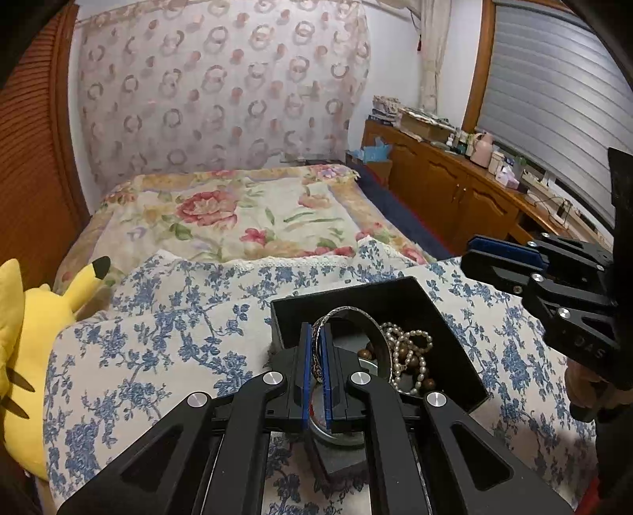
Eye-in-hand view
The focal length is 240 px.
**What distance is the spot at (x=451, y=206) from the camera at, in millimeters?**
Close to 1309 mm.

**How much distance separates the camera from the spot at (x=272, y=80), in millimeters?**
The depth is 1384 mm.

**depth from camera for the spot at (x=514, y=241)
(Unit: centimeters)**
I'd estimate 97 cm.

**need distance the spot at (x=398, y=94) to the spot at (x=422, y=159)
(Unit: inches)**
The distance is about 35 in.

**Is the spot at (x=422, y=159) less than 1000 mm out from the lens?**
No.

